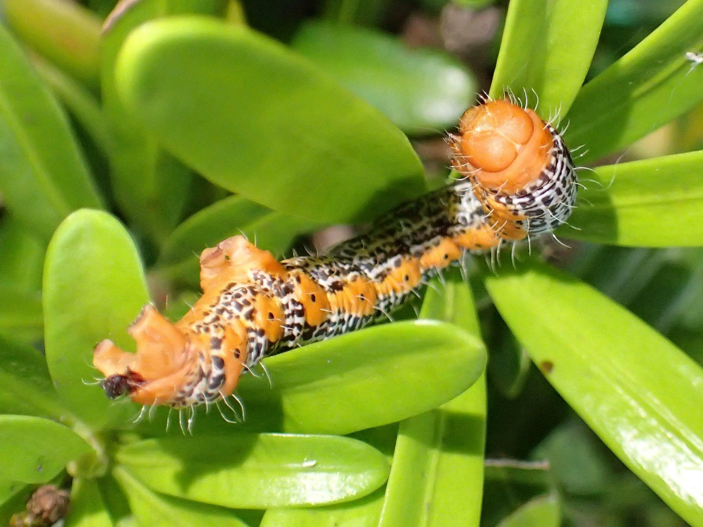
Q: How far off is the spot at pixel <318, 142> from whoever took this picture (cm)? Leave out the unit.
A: 5.6
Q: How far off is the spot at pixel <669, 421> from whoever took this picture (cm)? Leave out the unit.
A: 6.0
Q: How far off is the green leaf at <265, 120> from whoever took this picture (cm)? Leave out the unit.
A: 5.3
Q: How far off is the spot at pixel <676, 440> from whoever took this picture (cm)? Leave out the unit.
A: 5.9
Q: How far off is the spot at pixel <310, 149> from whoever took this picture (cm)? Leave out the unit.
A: 5.6
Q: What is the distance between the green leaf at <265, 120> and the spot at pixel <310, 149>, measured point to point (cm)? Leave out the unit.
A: 0.4
